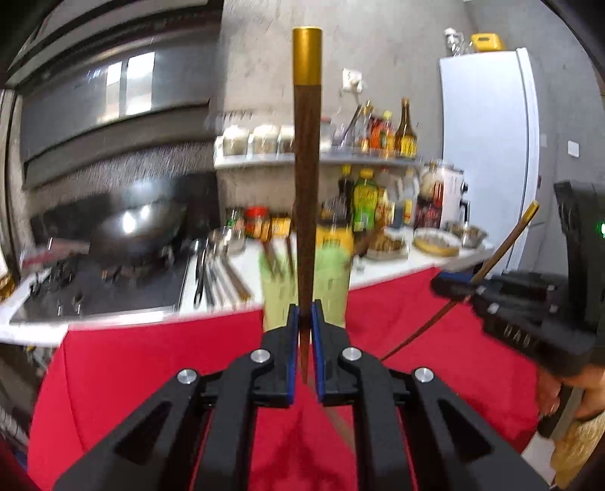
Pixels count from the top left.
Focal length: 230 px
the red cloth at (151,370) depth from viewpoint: 28 centimeters
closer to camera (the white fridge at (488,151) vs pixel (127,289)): pixel (127,289)
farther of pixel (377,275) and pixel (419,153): pixel (419,153)
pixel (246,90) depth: 64 centimeters
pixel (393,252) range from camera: 65 centimeters
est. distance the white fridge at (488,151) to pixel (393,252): 73 centimeters
